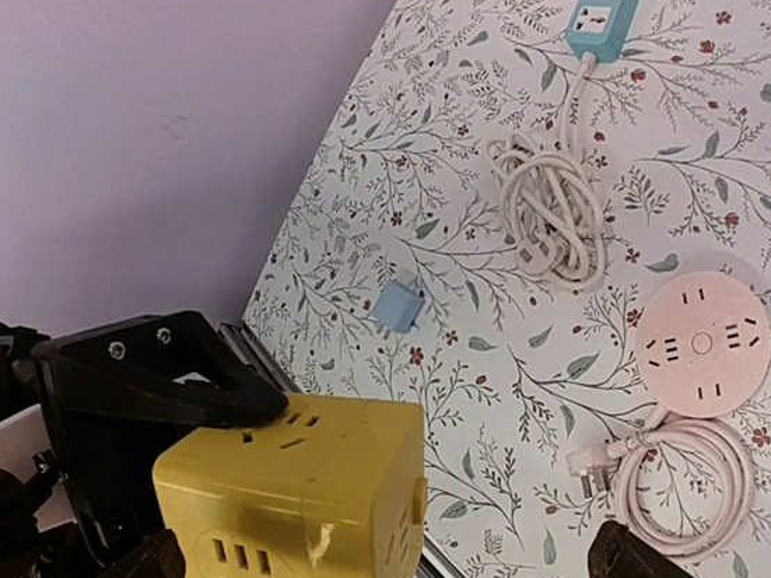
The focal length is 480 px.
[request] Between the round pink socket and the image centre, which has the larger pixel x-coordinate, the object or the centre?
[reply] the object
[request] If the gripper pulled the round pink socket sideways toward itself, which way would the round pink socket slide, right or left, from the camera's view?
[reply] left
